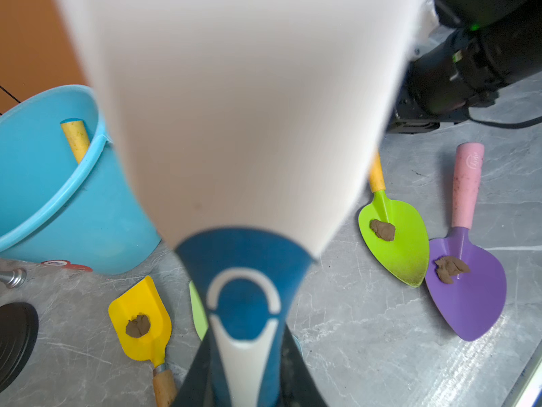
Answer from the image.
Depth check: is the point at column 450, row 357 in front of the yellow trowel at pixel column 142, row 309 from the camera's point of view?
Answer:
Yes
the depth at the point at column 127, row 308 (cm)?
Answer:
About 29.0 cm
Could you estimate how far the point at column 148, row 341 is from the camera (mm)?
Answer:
About 278 mm
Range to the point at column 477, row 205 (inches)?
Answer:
About 12.1 in
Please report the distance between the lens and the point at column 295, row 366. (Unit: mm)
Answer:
About 72 mm
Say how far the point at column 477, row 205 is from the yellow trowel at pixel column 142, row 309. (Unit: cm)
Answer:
About 44.7 cm
